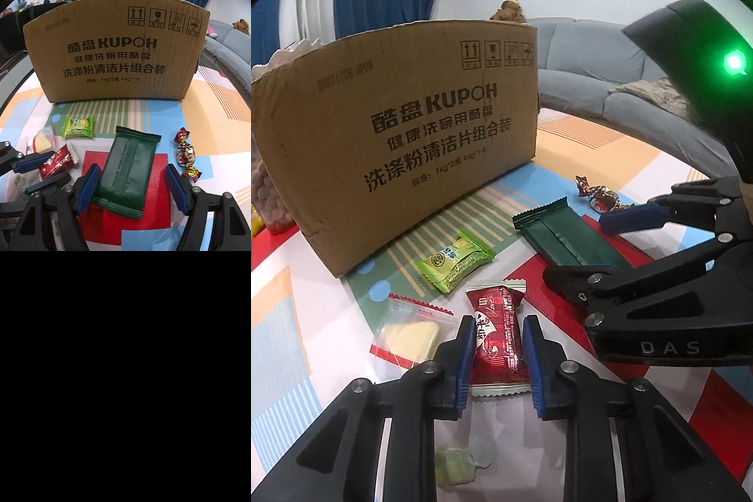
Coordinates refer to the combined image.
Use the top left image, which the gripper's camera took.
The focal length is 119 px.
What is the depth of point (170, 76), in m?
0.14
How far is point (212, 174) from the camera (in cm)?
11.9
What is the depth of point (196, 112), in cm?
17.4
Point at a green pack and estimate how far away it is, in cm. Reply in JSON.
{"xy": [128, 169], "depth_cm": 11.4}
